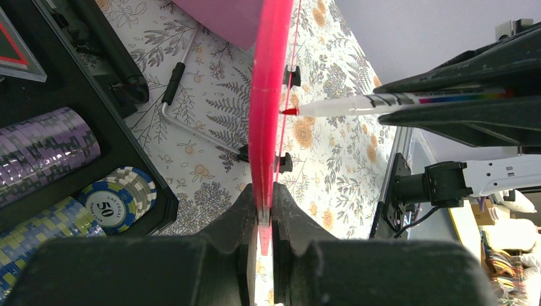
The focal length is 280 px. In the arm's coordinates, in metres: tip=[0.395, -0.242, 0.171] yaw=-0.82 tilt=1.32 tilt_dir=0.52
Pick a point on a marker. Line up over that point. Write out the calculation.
Marker: pixel (376, 103)
Spot straight below the gripper: (159, 219)
Error right in the image ≈ 0.023 m
Error up in the image ≈ 0.038 m
Image right, in the arm's axes = (cos(yaw), sin(yaw)) = (cos(-0.82), sin(-0.82)) = (0.682, -0.731)
Image up, in the arm's axes = (-sin(yaw), cos(yaw)) = (0.731, 0.682)
Move = error right × image right + error up × image up = 0.023 × (0.682, -0.731) + 0.038 × (0.731, 0.682) = (0.043, 0.009) m
Goal = tip + move = (0.395, -0.242) + (0.043, 0.009) = (0.438, -0.233) m
Length of the move = √(0.043² + 0.009²) = 0.044 m
Lined up before moving (within 0.02 m)? 0.044 ≥ 0.02, so no
